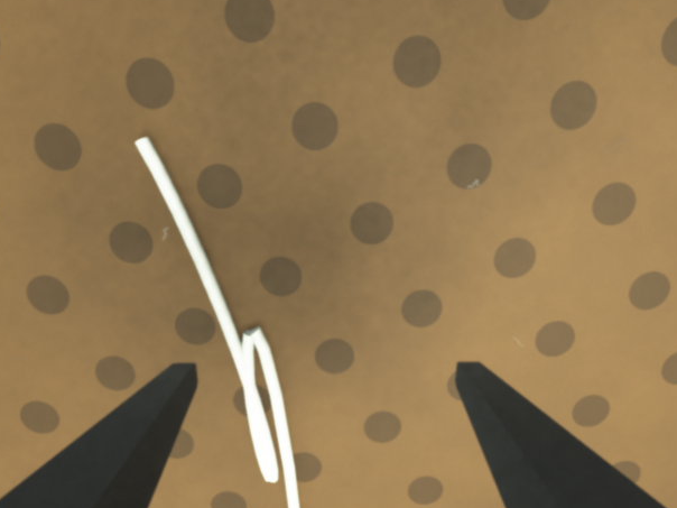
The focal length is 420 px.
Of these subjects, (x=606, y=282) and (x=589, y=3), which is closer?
(x=589, y=3)

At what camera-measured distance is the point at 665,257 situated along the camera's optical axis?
211 millimetres

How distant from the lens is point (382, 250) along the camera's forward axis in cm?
20.6

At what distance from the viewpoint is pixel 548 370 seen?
228 millimetres

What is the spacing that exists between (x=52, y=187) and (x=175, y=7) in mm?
99

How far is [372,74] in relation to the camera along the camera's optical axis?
0.600ft

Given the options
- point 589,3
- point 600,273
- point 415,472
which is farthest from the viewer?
point 415,472

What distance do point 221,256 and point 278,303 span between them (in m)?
0.037

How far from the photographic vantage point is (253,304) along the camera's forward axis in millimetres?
212

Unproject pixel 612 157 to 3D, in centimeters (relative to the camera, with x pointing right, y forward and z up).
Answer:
(12.8, 19.6, 4.5)

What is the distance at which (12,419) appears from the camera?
0.743ft

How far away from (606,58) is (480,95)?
2.23 inches

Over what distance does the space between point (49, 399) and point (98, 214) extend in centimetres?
11.0

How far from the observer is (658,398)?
0.771ft

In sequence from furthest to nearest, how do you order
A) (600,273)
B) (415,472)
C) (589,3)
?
(415,472) > (600,273) > (589,3)

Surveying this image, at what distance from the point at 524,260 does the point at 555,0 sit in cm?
11.5

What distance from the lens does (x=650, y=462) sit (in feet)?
0.812

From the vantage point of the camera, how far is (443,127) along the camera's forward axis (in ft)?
0.624

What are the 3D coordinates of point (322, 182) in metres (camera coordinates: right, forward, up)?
(-0.008, 0.195, 0.034)

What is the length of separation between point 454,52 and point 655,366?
19.8cm

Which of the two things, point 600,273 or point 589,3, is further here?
point 600,273

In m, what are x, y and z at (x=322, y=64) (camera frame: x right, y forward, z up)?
(-0.007, 0.181, 0.083)
